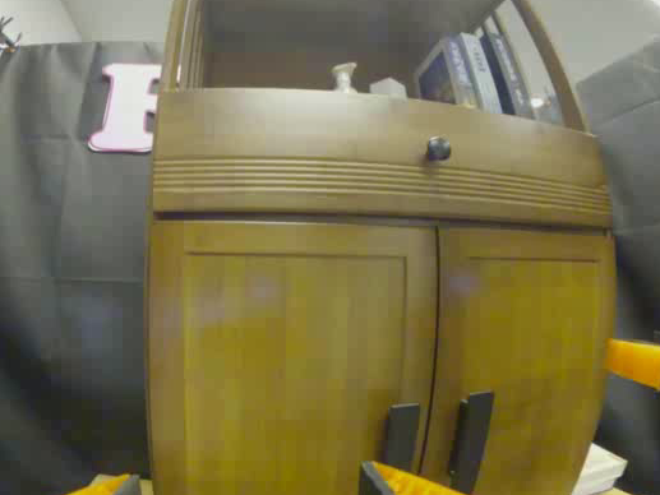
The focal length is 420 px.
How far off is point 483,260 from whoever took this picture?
Roughly 15.4 in.
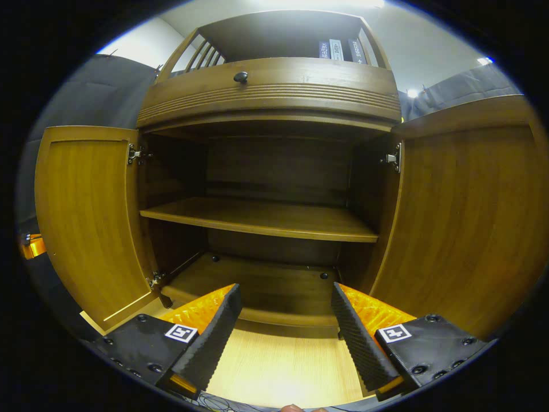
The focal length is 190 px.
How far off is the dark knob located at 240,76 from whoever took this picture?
Roughly 9.6 in.
